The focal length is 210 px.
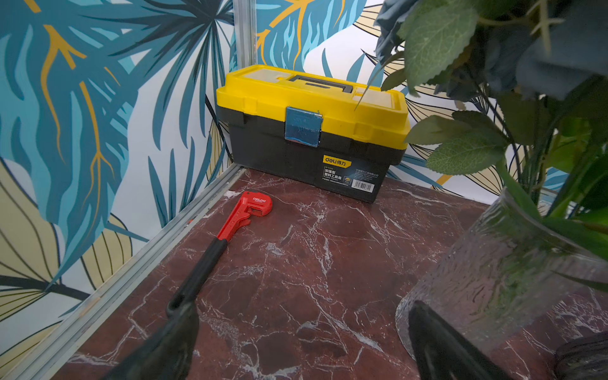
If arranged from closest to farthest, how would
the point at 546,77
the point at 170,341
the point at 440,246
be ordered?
the point at 170,341 < the point at 546,77 < the point at 440,246

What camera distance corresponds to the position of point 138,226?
1.152ft

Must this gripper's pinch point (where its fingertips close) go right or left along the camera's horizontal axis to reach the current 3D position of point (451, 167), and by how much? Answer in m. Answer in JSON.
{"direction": "right", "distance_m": 0.111}

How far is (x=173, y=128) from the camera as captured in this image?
0.37 meters

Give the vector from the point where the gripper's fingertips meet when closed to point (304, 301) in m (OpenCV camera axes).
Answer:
(0.001, 0.089, 0.188)

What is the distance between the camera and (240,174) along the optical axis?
1.570 ft

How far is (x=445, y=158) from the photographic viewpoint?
0.16 metres

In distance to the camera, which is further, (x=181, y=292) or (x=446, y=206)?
(x=446, y=206)

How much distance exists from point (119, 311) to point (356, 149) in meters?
0.39

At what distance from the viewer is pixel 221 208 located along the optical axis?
0.39m

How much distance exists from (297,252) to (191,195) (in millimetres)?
275

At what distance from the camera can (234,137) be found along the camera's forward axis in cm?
44.9

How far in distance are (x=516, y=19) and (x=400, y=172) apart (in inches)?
18.39

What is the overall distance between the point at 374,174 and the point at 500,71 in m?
0.27

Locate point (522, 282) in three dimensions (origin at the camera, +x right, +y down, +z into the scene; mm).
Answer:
(160, 64, 155)

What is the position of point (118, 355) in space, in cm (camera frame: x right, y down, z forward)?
(-19.4, 16.3, 22.3)

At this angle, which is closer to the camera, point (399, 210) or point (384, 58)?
point (384, 58)

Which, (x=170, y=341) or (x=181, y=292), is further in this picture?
(x=181, y=292)

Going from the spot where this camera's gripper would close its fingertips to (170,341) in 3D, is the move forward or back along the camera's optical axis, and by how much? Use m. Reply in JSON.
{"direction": "back", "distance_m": 0.021}

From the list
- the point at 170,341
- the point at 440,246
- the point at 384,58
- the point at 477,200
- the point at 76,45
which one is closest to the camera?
the point at 170,341

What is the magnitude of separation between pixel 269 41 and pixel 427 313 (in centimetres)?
55.7

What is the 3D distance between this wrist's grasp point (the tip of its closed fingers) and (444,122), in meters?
0.17

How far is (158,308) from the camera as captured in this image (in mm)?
259

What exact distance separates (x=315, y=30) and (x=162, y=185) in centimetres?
42.2

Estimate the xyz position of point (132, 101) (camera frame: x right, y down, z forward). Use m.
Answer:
(-0.236, -0.114, 0.294)

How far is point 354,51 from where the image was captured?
0.45m

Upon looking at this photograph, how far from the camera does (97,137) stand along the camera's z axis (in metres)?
0.26
